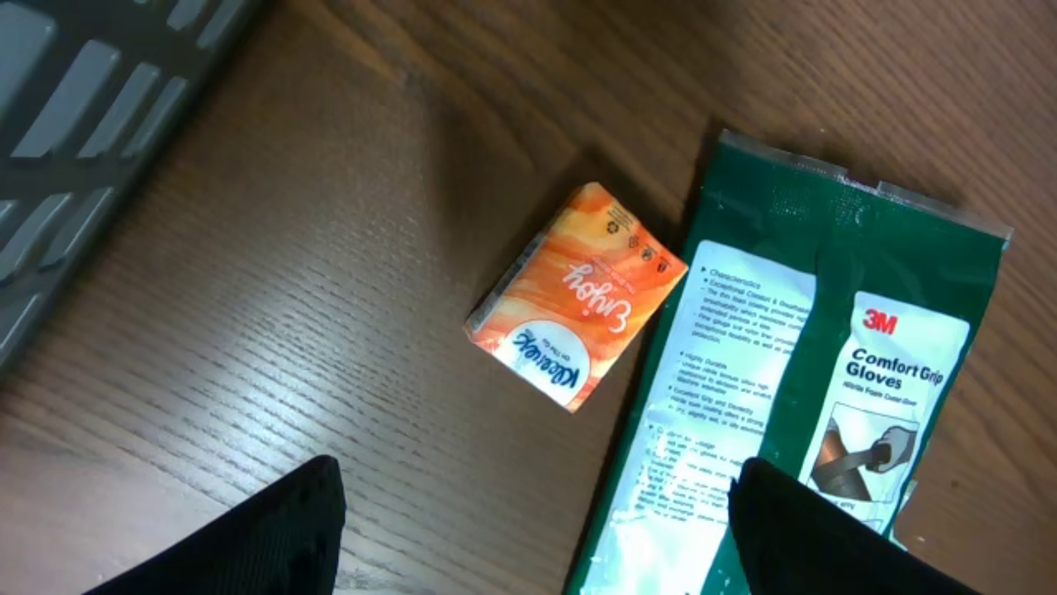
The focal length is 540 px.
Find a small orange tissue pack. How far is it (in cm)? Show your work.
Position in the image: (582, 290)
Edge pixels: (515, 372), (638, 222)
Apparent size = sqrt((638 - 515)^2 + (372 - 222)^2) = 194 px
True size: about 7.3 cm
Distance from the camera = focal length * true size / apparent size = 540 * 7.3 / 194 = 20.3 cm
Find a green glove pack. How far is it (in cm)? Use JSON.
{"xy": [823, 313], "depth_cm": 22.0}
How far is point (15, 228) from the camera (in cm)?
11.7
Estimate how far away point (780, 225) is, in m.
0.222
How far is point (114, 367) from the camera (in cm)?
20.0
